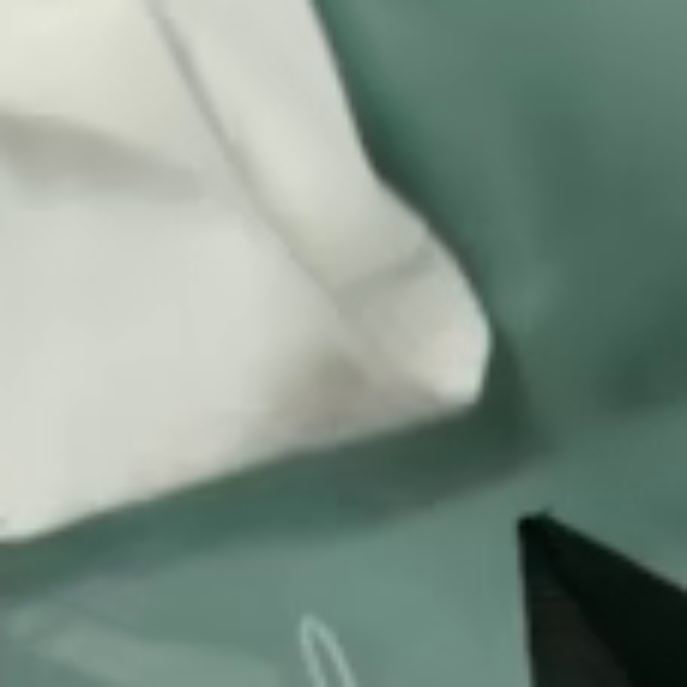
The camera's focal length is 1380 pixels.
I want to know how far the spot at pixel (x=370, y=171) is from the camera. About 7 in.
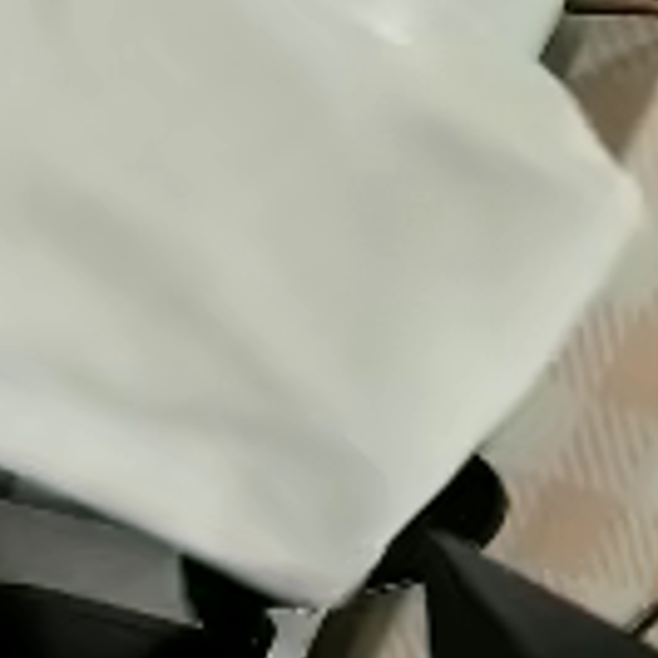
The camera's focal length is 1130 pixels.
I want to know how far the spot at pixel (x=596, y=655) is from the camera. About 6 in.
